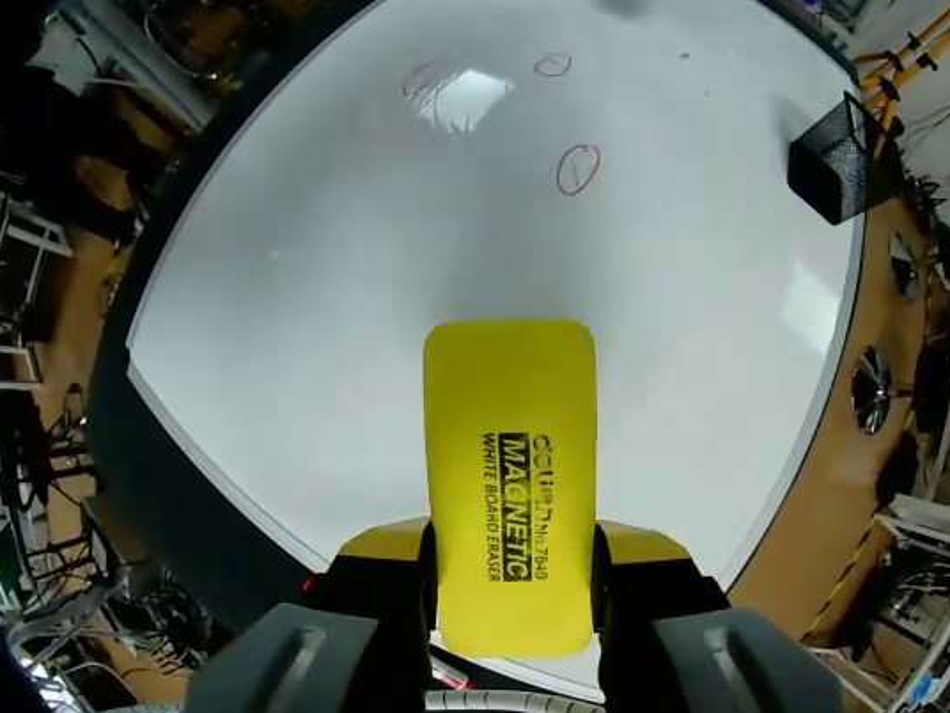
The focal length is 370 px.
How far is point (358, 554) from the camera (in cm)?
7.7
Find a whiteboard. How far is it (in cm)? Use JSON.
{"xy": [537, 133], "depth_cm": 24.1}
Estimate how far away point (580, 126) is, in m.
0.24
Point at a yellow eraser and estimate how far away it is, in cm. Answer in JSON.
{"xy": [511, 385], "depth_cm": 9.6}
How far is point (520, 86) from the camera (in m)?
0.24
